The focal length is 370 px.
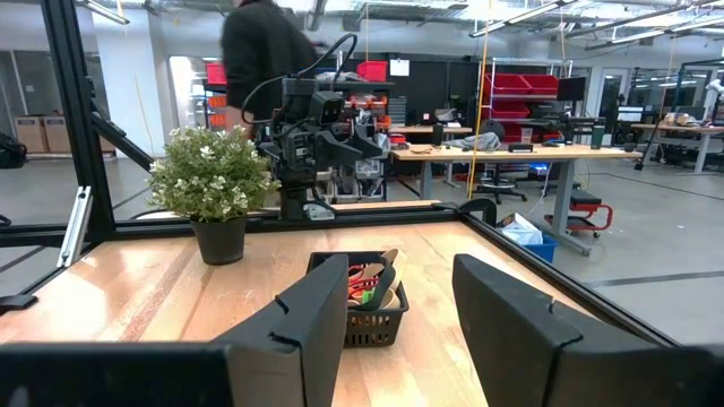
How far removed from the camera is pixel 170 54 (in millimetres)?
5051

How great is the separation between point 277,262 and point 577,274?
245.8 cm

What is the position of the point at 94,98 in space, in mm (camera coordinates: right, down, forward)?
(-480, -191, 649)

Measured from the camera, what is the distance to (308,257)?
62.4 cm

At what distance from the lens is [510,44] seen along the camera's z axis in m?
5.26

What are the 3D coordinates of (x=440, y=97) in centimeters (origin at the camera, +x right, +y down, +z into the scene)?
(95.1, -133.5, 452.2)

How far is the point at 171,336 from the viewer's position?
0.41m

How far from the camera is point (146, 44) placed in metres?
4.91

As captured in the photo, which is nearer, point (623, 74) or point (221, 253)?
point (221, 253)

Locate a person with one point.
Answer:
(263, 51)

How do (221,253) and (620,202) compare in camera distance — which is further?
(620,202)

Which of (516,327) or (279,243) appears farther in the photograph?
(279,243)

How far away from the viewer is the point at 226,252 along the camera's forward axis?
58.5 cm

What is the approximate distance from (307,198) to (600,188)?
5.25m

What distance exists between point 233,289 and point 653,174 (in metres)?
6.83

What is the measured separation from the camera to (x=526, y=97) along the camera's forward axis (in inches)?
180.51

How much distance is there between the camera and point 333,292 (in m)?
0.08

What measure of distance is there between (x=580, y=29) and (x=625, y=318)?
20.062ft
